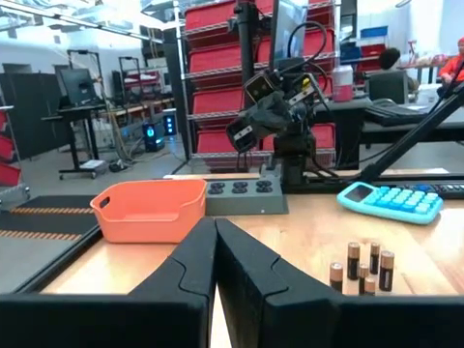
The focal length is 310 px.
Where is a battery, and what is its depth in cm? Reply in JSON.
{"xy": [386, 275], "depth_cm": 36.8}
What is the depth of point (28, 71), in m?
4.812
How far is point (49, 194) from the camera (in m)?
3.756
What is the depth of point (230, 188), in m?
0.690
